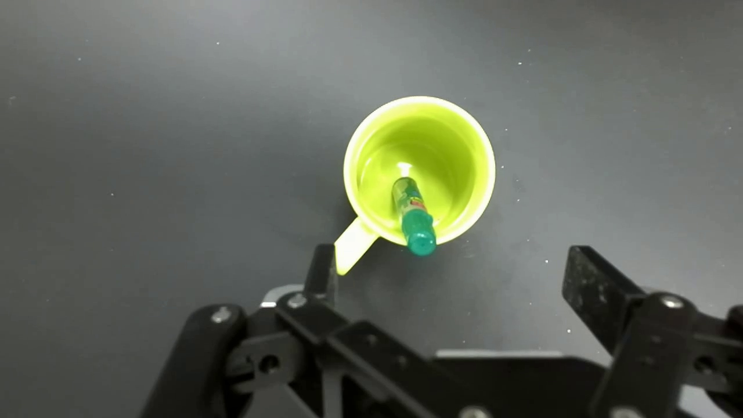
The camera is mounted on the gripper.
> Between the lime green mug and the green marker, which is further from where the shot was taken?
The lime green mug.
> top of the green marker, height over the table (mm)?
128 mm.
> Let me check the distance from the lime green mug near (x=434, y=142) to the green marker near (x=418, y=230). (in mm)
118 mm.
